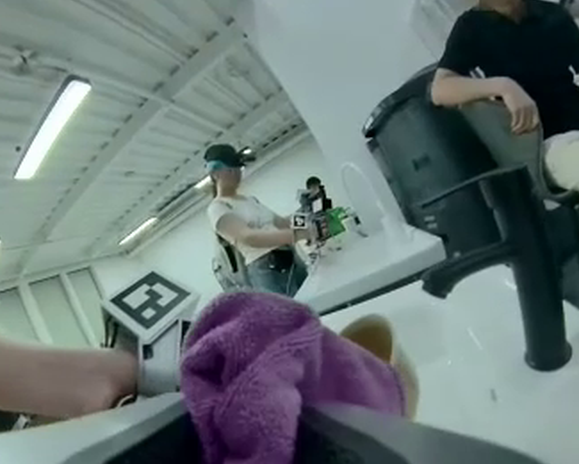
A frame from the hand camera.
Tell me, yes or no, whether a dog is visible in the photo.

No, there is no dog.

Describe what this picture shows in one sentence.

A gripper camera view shows a purple cloth held up close and a light-coloured cup-like object behind it, with people working at white tables in a bright room.

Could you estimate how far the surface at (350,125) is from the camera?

5.1 feet

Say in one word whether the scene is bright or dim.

Bright

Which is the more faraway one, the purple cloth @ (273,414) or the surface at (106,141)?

the surface at (106,141)

